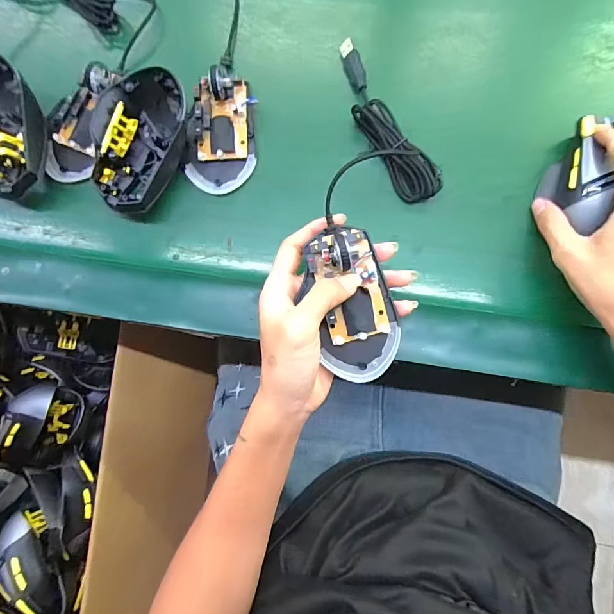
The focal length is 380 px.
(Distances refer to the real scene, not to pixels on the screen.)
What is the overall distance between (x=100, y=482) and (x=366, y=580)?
0.330m

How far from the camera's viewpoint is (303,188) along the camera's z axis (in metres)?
0.346

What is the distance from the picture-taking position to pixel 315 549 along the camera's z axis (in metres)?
0.308

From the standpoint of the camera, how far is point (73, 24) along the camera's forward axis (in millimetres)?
411

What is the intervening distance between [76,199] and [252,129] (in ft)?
0.567

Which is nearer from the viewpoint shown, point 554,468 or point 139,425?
point 554,468

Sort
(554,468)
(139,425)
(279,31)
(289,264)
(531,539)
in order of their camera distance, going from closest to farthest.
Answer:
(289,264)
(531,539)
(279,31)
(554,468)
(139,425)

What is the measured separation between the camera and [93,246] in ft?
1.135

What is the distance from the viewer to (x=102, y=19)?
35.7 centimetres

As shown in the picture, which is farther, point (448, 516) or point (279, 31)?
point (279, 31)

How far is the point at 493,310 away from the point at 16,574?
562 millimetres

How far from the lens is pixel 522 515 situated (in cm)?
32.8

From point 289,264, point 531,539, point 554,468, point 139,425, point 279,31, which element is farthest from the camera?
point 139,425

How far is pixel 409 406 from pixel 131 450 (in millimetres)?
347

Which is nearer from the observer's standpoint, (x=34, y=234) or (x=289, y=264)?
(x=289, y=264)

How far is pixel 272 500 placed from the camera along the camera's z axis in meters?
0.307

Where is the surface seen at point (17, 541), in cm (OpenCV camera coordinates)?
(-32.3, 26.2, 42.7)

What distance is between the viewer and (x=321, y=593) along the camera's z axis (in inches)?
10.88

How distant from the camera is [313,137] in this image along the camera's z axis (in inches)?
13.69

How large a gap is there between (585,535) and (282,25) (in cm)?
53.8

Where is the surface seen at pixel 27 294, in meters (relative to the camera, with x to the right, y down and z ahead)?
(-0.245, -0.011, 0.336)

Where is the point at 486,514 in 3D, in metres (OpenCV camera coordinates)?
(0.149, 0.172, 0.317)

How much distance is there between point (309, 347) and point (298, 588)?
18.7 cm
